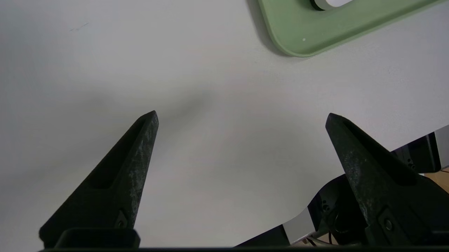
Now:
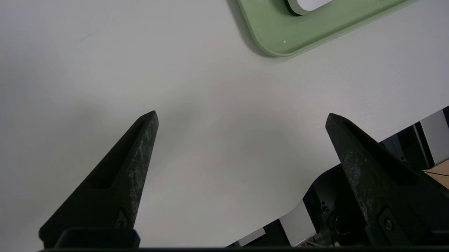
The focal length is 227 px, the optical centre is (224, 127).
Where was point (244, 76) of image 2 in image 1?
[256, 76]
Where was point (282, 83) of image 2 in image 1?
[297, 85]
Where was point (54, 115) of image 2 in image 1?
[49, 112]
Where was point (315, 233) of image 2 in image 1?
[314, 232]
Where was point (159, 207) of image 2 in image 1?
[160, 210]
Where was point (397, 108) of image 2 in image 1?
[415, 116]
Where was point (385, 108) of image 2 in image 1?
[402, 116]
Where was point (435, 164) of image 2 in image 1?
[441, 168]
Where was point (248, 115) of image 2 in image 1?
[258, 119]
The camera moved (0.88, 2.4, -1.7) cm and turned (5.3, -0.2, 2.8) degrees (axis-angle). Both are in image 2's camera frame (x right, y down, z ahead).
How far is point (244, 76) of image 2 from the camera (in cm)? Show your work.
Match in image 1: (256, 76)
Lens distortion: small
Without the rotation = (256, 76) rotated by (-5.3, 0.2, -2.8) degrees = (254, 96)
Disparity in y = 96 - 76 = 20 px
Pixels from centre = 96 - 127 = -31 px
Depth = (focal length · move down - pixels from centre · move ahead) / disparity = (227 · 2.4 - (-31) · (-1.7)) / 20 = (544.8 - 52.7) / 20 = 492.1 / 20 = 24.6 cm
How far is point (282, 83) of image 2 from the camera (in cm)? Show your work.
Match in image 1: (297, 85)
Lens distortion: small
Without the rotation = (297, 85) rotated by (-5.3, 0.2, -2.8) degrees = (295, 103)
Disparity in y = 103 - 83 = 20 px
Pixels from centre = 103 - 127 = -24 px
Depth = (focal length · move down - pixels from centre · move ahead) / disparity = (227 · 2.4 - (-24) · (-1.7)) / 20 = (544.8 - 40.8) / 20 = 504 / 20 = 25.2 cm
